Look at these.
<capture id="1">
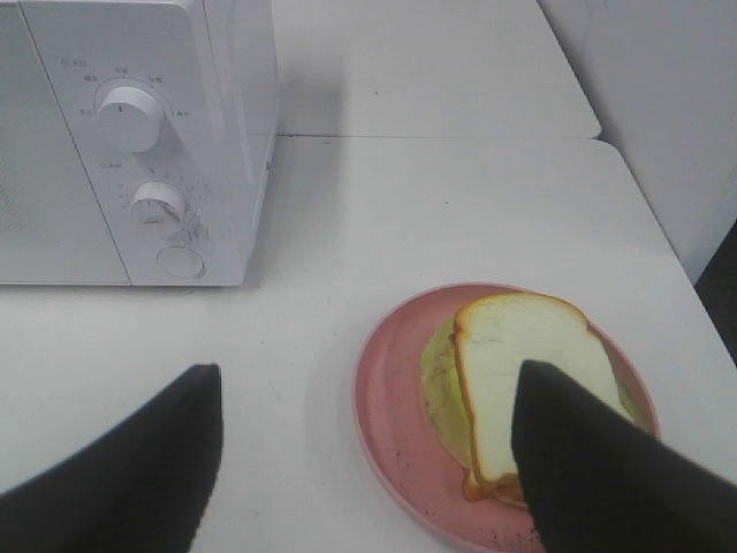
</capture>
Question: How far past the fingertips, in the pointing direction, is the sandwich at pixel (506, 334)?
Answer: Still 26.0 centimetres.

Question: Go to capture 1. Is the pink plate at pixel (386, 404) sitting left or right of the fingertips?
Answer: Right for the pink plate at pixel (386, 404).

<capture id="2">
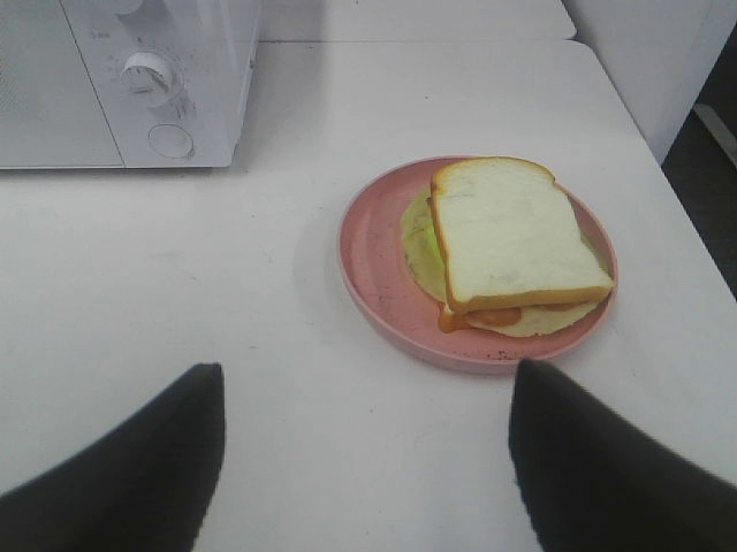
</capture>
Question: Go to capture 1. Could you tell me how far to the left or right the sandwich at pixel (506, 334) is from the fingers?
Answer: For the sandwich at pixel (506, 334): 10.4 centimetres right.

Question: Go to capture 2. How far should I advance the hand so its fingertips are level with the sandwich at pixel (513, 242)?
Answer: Roughly 28.4 centimetres ahead of the tips.

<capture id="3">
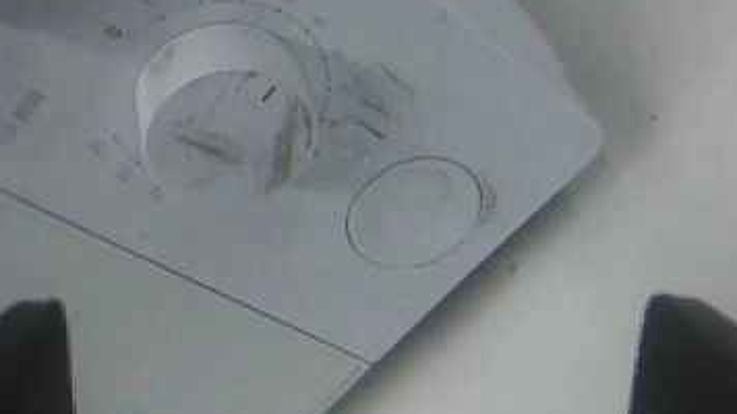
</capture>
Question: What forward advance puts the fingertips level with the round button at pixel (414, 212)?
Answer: Roughly 13.2 centimetres.

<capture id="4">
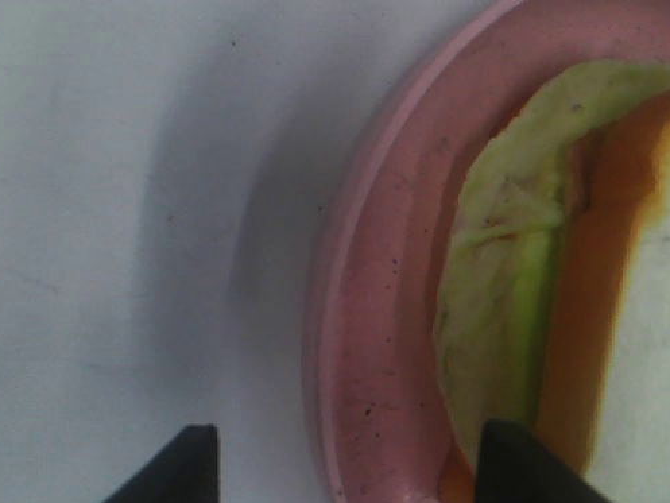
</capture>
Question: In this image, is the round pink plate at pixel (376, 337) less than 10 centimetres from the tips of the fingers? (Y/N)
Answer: Y.

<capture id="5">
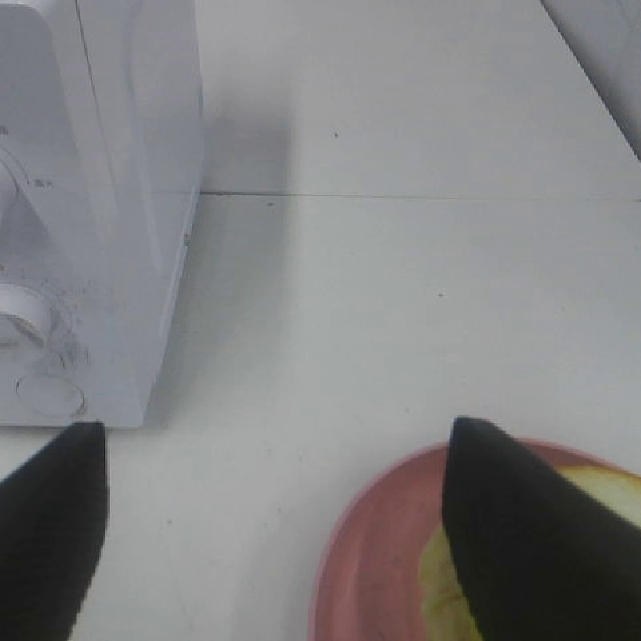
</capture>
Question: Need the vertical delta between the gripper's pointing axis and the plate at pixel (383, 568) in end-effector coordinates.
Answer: 17.4 centimetres down in the wrist view.

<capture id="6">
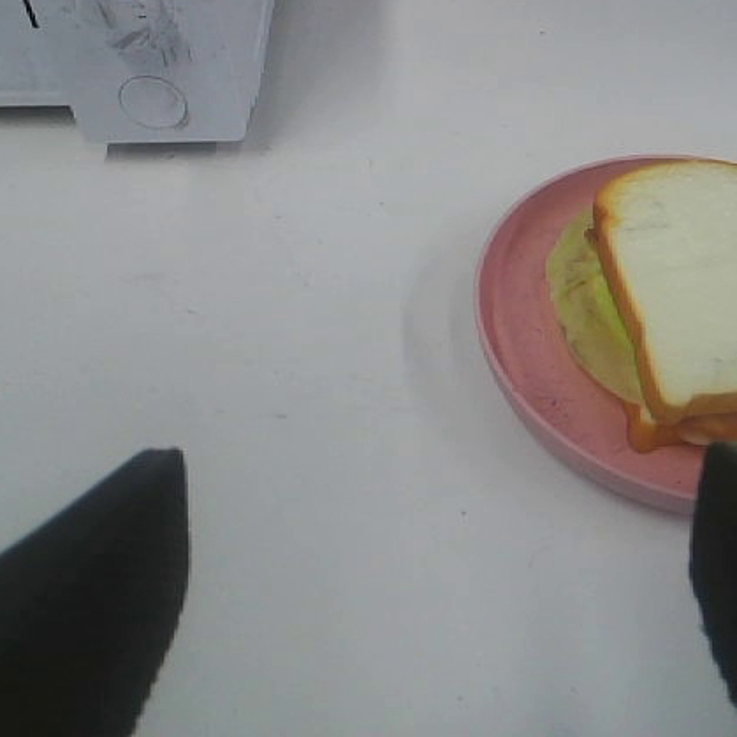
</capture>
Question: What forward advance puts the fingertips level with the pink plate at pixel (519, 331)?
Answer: The pink plate at pixel (519, 331): 29.3 centimetres.

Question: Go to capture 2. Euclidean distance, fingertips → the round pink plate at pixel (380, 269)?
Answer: Roughly 33.8 centimetres.

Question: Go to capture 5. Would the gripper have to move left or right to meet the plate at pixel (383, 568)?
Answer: Going by the photo, right.

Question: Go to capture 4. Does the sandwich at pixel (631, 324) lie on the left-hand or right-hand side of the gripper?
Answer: Right, judging by the image.

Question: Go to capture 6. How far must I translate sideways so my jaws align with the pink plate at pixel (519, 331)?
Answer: My estimate is 4.5 centimetres right.

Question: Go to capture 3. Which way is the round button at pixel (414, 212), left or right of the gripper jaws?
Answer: It's right for the round button at pixel (414, 212).

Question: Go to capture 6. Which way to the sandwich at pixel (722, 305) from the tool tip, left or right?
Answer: It's right for the sandwich at pixel (722, 305).

